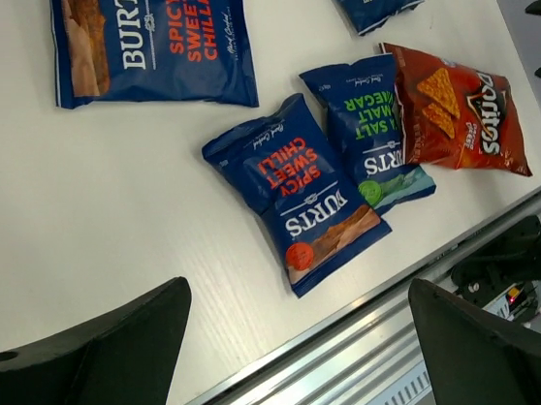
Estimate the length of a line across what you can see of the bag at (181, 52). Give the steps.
Real size ≈ 17.7 cm
Endpoints: (56, 54), (250, 52)
Size in pixels = √((250 − 56)² + (54 − 52)²) = 194 px
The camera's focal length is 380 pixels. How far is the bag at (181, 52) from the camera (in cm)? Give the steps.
Distance = focal length × real size ÷ size in pixels = 380 × 17.7 ÷ 194 = 34.7 cm
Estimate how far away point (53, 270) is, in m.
0.33
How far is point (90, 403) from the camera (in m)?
0.08
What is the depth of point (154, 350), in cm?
11.1
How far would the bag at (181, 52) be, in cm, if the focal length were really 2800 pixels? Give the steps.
Distance = focal length × real size ÷ size in pixels = 2800 × 17.7 ÷ 194 = 255.5 cm
